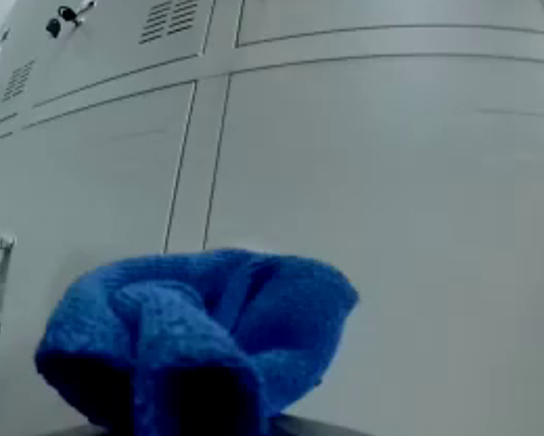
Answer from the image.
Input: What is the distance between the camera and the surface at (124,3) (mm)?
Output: 343 millimetres
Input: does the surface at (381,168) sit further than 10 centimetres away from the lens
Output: Yes
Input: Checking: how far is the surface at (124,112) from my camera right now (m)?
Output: 0.273 metres
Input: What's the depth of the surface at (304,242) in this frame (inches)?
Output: 7.6 inches
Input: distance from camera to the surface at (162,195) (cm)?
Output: 23.1 centimetres
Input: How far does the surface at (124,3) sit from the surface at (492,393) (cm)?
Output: 51.8 centimetres
